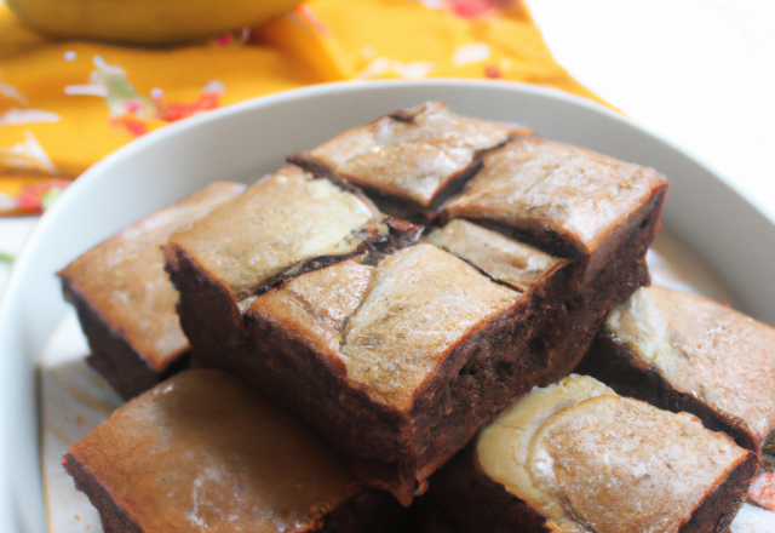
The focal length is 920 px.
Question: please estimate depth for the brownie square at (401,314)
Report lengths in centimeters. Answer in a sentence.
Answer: The brownie square at (401,314) has a depth from the camera of 15.8 centimeters.

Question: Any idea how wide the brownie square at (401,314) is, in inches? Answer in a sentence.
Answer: The brownie square at (401,314) is approximately 2.8 inches in width.

